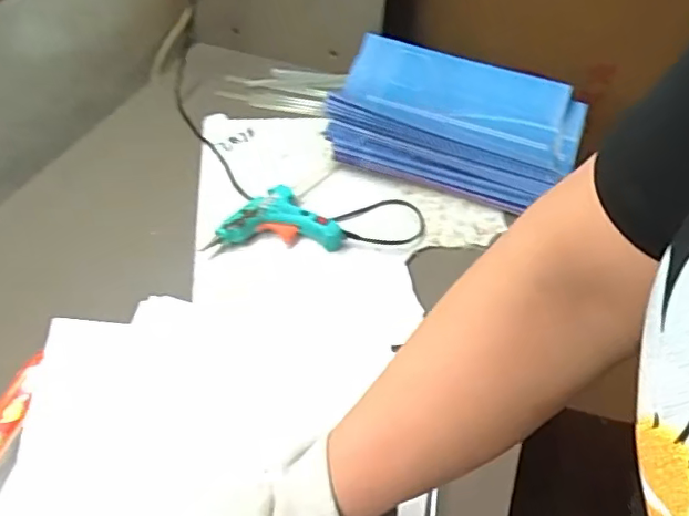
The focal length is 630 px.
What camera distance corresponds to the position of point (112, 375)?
0.54 meters

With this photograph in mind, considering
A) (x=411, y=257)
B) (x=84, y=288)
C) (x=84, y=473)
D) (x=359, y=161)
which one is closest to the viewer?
(x=84, y=473)

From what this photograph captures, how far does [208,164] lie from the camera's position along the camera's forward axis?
82.0cm

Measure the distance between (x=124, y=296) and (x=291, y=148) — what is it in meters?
0.38

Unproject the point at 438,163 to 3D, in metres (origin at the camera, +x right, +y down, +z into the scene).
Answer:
(0.112, -0.113, 0.749)

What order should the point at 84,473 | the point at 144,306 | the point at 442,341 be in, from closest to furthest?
the point at 442,341 < the point at 84,473 < the point at 144,306

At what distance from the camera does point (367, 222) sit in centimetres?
72.1

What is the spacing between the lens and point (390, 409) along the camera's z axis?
1.126 feet

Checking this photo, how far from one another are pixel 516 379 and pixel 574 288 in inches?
2.23

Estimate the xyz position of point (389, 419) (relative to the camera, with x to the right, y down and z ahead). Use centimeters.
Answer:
(2.5, 8.8, 34.2)

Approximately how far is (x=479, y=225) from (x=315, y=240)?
19.2 centimetres

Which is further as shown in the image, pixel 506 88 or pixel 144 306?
pixel 506 88

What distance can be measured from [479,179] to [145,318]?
1.351 ft

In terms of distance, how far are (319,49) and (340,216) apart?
2.406 feet

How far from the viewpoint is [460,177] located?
750 millimetres

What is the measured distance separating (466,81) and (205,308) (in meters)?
0.49

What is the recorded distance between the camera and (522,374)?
1.045 ft

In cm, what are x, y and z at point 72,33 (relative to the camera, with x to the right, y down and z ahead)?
(-41.0, -33.8, 94.3)

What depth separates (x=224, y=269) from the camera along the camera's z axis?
2.155 feet

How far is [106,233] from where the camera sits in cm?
89.1

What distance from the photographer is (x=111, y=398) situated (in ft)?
1.75

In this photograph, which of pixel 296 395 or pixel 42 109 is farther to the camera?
pixel 42 109

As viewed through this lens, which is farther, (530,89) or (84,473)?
(530,89)
